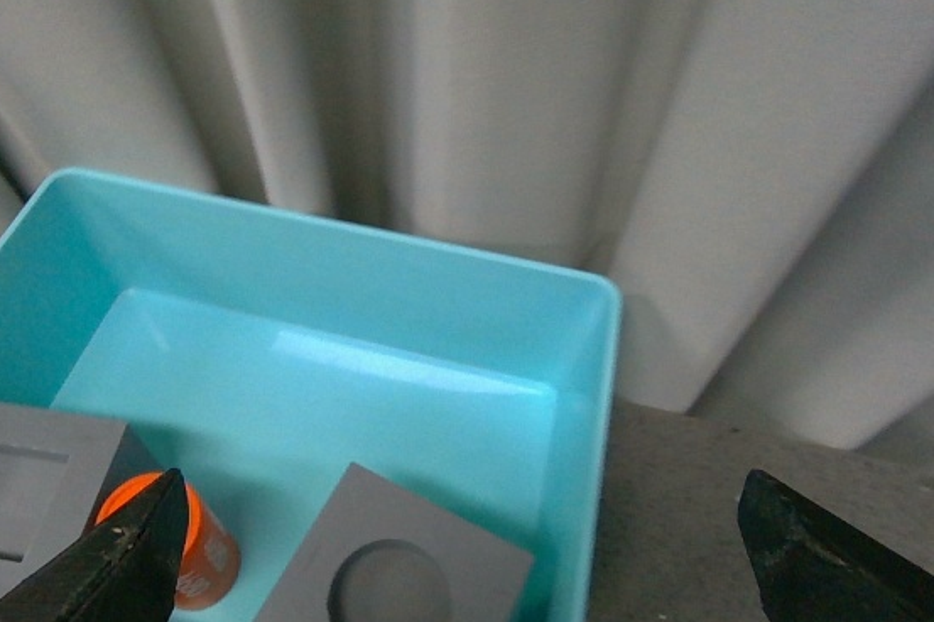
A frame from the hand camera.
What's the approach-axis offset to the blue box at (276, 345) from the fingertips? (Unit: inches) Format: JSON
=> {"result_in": 11.6}
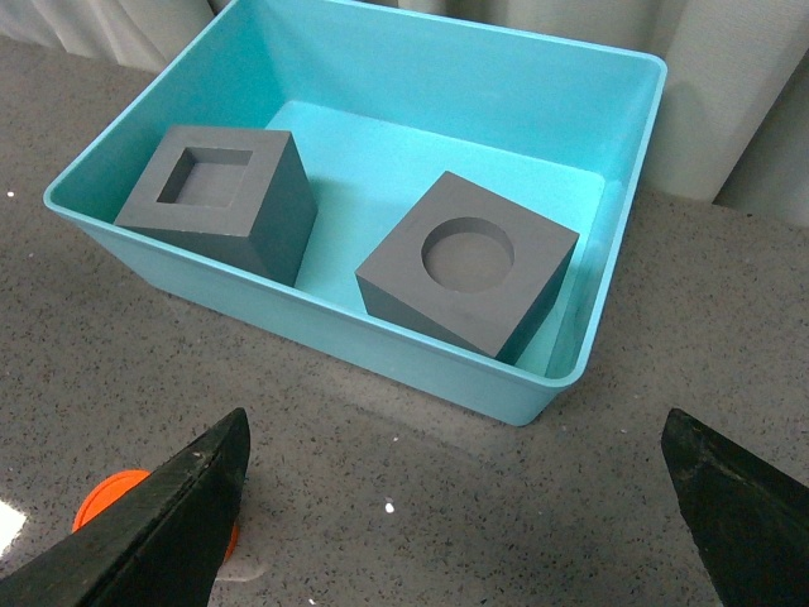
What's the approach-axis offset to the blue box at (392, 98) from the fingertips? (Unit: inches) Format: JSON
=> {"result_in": 15.1}
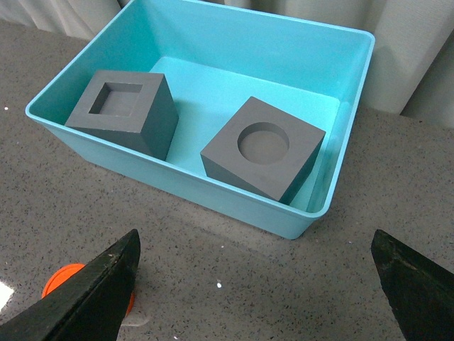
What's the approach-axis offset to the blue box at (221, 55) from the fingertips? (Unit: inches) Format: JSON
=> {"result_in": 15.1}
